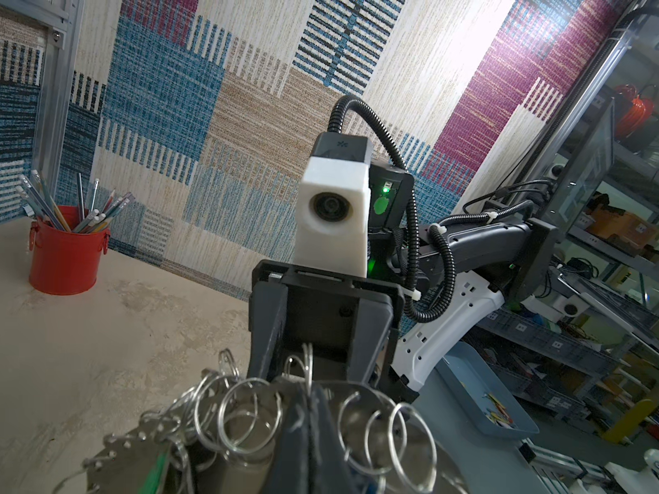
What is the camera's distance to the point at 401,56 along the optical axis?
58.0 centimetres

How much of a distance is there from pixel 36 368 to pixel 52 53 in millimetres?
544

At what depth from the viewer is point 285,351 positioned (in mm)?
191

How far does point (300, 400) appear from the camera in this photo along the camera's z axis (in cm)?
8.3

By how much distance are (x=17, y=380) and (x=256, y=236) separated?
460mm

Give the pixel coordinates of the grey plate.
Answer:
[358, 395]

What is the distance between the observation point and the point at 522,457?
703mm

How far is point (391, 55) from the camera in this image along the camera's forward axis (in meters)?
0.576

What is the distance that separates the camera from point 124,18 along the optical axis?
0.492m

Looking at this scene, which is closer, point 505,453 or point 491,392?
point 505,453

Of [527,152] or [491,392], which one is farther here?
[491,392]

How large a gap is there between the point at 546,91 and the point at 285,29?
58.8 centimetres

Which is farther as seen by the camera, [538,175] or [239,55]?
[538,175]

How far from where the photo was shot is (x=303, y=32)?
539 mm

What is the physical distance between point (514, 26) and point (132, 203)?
91.2 cm

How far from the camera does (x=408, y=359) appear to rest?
450 mm

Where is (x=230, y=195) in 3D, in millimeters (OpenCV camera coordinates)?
(-240, -116, 641)

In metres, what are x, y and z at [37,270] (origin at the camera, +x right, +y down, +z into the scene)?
(-0.476, 0.037, 0.411)
